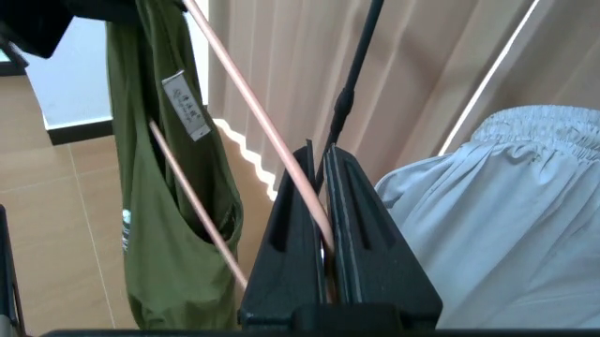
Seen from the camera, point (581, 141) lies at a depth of 0.8 feet.
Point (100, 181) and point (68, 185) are 0.4 feet apart.
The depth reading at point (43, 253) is 3.7 feet.
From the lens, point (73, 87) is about 4.6 feet away.
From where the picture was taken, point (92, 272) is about 3.6 feet away.
